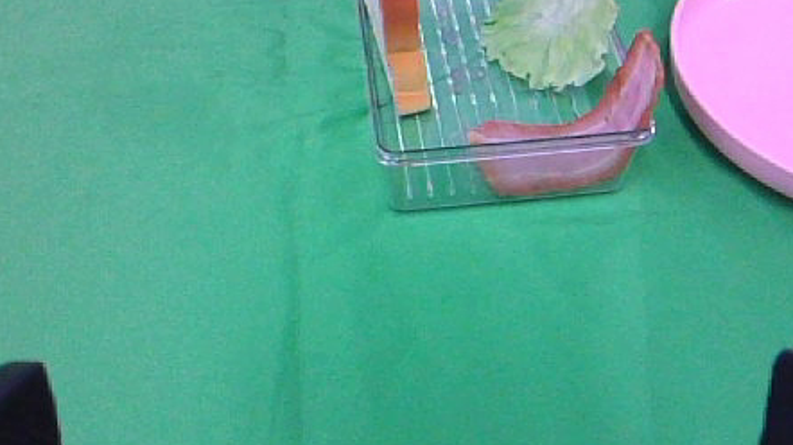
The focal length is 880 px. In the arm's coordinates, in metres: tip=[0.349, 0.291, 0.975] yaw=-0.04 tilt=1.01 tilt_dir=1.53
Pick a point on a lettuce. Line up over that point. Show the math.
Lettuce: pixel (549, 26)
Spot straight below the gripper: below the image
Gap right in the image ≈ 0.088 m
Gap up in the image ≈ 0.339 m
Image right, in the arm's axes = (cos(yaw), sin(yaw)) = (cos(-0.04), sin(-0.04)) = (0.999, -0.040)
Image up, in the arm's axes = (-sin(yaw), cos(yaw)) = (0.040, 0.999)
Move = gap right × image right + gap up × image up = 0.088 × (0.999, -0.040) + 0.339 × (0.040, 0.999) = (0.101, 0.335) m
Target = tip + move = (0.349, 0.291) + (0.101, 0.335) = (0.450, 0.626) m
Distance to move = √(0.101² + 0.335²) = 0.350 m
Already lined up (within 0.02 m)? 0.350 ≥ 0.02, so no
